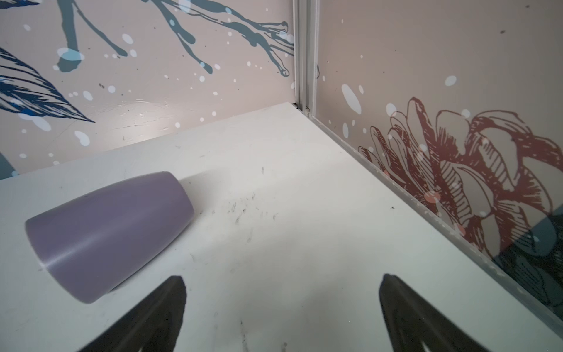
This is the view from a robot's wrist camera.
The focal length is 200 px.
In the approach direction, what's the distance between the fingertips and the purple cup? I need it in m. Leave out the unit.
0.066
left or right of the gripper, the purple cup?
left
